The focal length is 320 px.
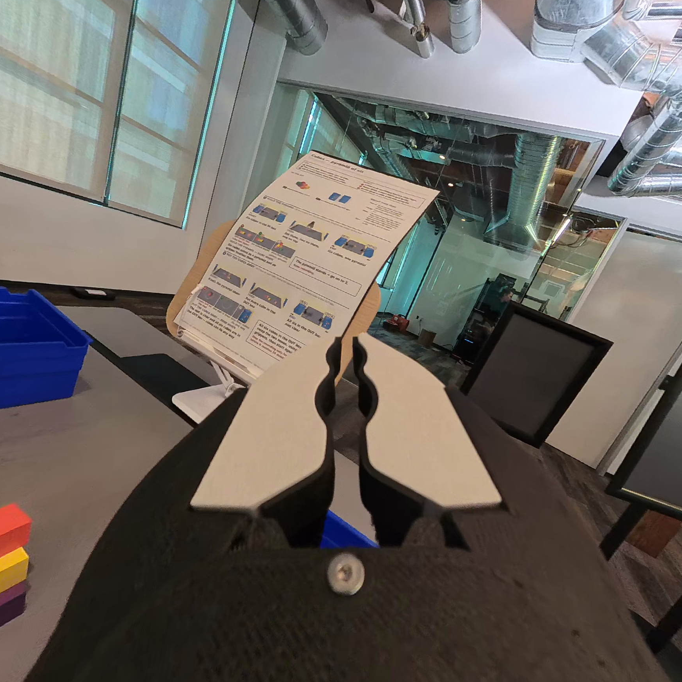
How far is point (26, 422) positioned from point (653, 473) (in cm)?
99.5

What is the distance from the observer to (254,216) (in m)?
0.573

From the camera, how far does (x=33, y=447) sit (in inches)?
15.61

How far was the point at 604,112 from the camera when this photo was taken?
209.0 centimetres

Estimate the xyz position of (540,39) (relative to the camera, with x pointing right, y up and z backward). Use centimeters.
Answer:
(131.7, 196.4, -211.8)

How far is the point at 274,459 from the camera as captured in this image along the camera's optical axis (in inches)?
2.88

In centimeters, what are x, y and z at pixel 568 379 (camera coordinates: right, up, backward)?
(55.4, -9.7, -74.7)

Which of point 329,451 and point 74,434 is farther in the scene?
point 74,434

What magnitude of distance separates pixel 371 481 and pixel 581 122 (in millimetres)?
3037

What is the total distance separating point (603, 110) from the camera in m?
2.090

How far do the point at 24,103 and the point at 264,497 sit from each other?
131.46 inches

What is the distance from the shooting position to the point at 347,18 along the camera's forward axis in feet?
9.319

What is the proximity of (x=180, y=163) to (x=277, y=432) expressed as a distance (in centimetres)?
382.5

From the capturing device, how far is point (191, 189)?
3303 millimetres

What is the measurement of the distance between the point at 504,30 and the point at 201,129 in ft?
8.755

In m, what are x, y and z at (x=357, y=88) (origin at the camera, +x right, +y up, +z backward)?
(0.148, 2.168, -2.831)

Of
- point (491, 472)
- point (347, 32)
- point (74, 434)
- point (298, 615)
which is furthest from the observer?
point (347, 32)

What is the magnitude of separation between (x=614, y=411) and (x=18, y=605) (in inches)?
172.23

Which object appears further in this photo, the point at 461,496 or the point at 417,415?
the point at 417,415

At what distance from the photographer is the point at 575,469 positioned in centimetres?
306.4

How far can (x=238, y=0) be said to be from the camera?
2.949m

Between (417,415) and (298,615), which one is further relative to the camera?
(417,415)

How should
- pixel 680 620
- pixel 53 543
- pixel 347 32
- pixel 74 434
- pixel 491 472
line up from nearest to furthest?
pixel 491 472
pixel 53 543
pixel 74 434
pixel 680 620
pixel 347 32
